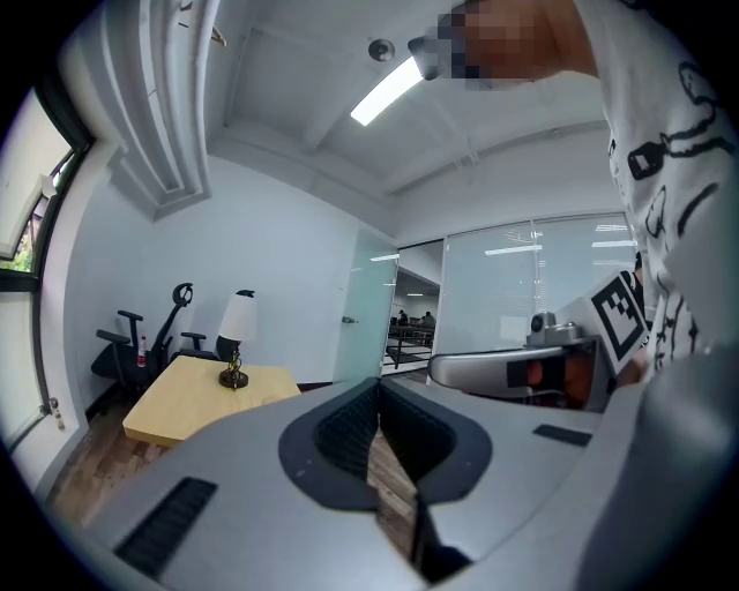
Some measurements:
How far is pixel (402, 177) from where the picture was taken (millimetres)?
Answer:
2440 mm
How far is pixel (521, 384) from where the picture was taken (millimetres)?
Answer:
94 mm
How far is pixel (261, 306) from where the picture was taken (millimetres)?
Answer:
1677 mm
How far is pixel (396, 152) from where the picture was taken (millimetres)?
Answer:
2151 mm
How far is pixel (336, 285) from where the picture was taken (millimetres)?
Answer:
2238 mm
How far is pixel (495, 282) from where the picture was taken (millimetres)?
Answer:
1629 mm
